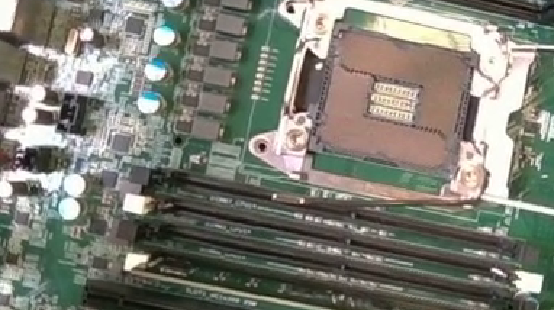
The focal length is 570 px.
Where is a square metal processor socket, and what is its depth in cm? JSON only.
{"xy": [393, 105], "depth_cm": 22.8}
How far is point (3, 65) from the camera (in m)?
0.208
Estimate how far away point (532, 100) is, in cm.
23.3
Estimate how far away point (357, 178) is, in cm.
22.6
